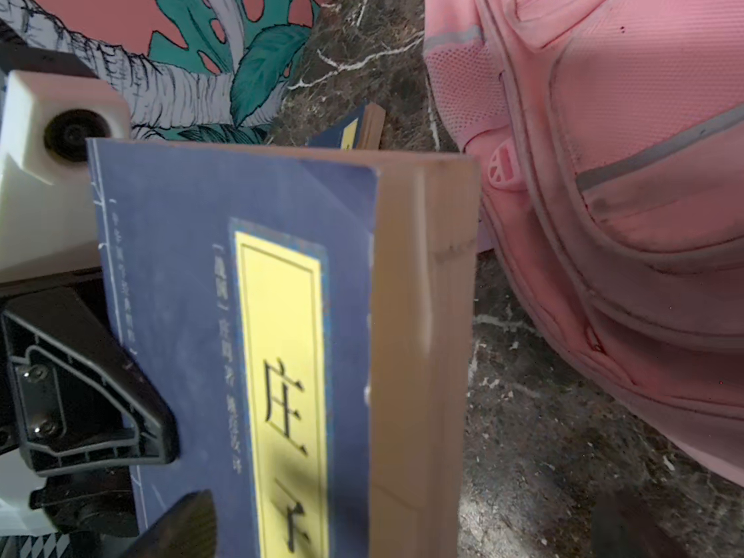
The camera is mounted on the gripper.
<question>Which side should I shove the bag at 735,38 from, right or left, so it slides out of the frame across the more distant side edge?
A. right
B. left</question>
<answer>A.</answer>
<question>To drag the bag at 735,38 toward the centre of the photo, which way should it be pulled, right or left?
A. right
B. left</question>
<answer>B.</answer>
